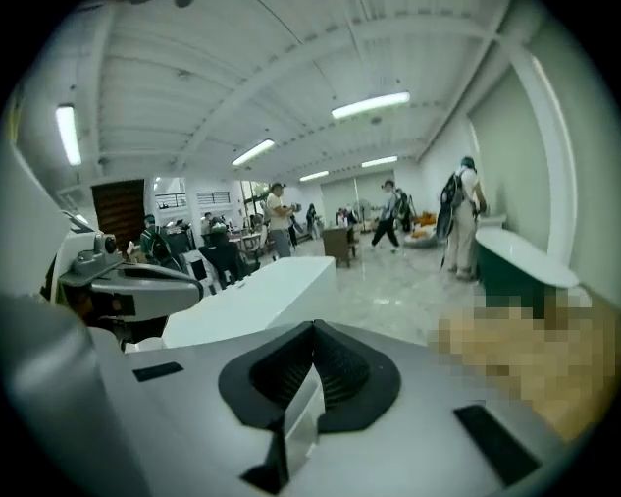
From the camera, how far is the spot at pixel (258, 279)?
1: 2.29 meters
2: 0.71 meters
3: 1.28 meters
3
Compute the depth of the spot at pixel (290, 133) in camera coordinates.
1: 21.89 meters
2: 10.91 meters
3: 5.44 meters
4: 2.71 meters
4
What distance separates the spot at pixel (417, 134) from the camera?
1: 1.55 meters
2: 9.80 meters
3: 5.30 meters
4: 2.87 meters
4
